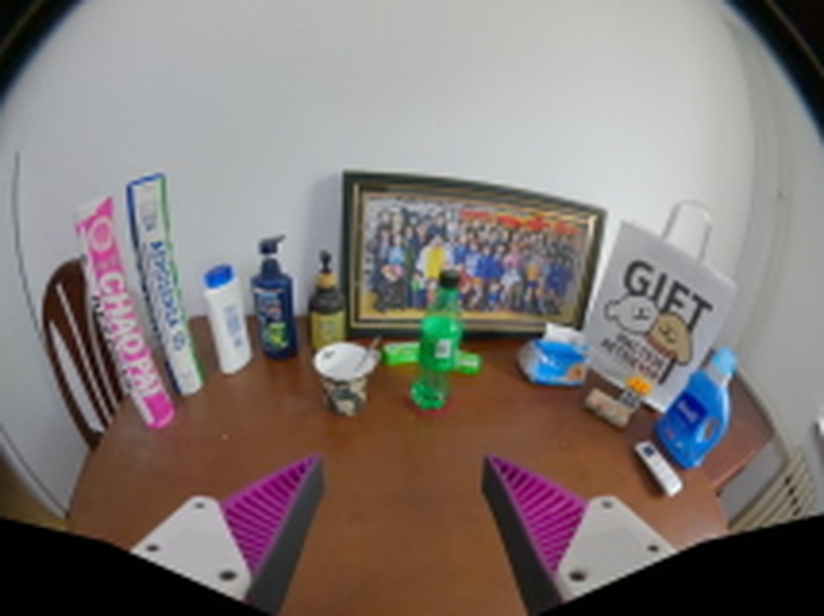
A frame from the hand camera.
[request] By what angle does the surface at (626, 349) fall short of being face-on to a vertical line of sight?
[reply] 87°
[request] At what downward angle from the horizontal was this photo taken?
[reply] 29°
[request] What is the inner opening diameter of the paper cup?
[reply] 84 millimetres
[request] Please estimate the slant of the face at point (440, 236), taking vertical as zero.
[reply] 11°
